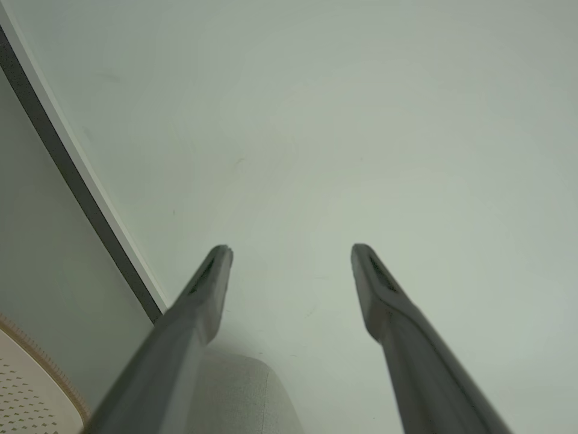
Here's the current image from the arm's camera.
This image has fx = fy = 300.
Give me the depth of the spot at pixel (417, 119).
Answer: 0.557 metres.
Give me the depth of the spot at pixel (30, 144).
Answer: 0.550 metres.
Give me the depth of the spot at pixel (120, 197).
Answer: 0.634 metres.
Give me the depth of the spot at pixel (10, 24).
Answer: 0.479 metres.
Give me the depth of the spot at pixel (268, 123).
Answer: 0.562 metres.
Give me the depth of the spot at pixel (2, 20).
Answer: 0.475 metres.
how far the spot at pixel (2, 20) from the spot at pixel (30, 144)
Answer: 0.213 metres.
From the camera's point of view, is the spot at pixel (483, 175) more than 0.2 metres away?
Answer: Yes.
